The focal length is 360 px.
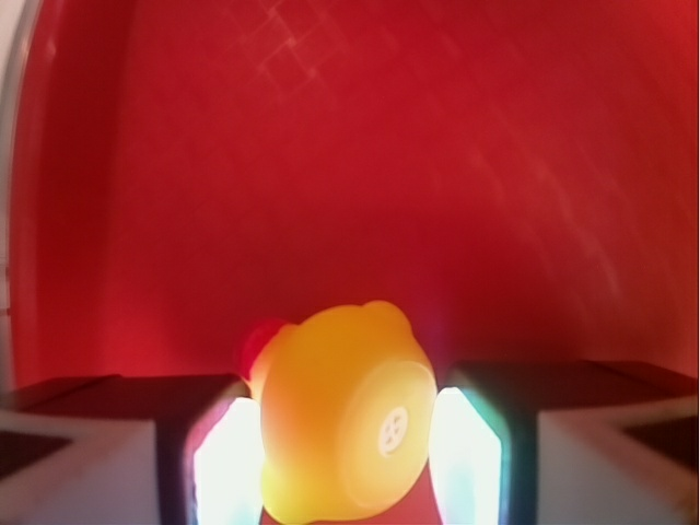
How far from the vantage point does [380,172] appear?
91mm

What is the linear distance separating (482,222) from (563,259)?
0.072ft

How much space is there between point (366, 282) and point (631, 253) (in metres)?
0.066

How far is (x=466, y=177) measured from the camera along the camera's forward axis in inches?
3.46

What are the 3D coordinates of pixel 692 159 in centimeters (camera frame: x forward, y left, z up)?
(7.7, -8.8, 2.6)

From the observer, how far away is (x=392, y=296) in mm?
94

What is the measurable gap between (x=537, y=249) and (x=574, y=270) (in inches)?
0.42

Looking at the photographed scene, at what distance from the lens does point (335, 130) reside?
91 millimetres

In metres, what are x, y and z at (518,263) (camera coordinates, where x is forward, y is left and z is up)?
(0.088, -0.046, 0.001)

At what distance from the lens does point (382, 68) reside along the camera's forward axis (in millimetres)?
87

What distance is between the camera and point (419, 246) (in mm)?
92

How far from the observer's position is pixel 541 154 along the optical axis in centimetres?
8.4

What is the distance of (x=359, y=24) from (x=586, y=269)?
0.083 m

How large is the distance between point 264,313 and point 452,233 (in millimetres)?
54

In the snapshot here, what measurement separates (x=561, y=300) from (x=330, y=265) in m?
0.059

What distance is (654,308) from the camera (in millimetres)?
84

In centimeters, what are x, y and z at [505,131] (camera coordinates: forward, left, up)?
(8.5, -4.2, 3.3)

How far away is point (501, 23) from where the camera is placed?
0.266 feet
